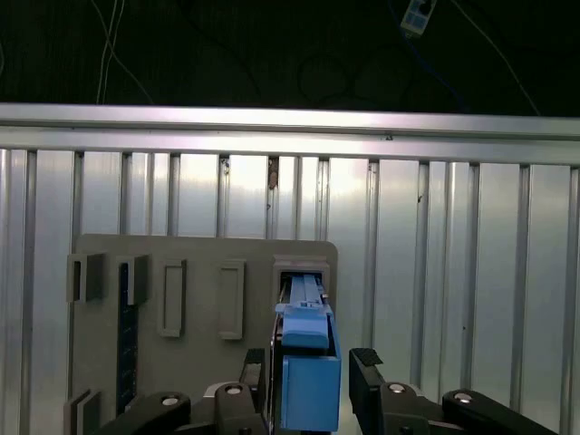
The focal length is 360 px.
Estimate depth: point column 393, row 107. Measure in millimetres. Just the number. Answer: 1016
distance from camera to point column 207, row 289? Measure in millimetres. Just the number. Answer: 279
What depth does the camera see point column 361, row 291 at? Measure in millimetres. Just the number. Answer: 286
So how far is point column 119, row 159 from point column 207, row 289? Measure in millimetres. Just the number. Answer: 128
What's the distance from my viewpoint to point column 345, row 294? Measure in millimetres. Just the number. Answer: 287
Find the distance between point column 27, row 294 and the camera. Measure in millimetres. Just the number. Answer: 295
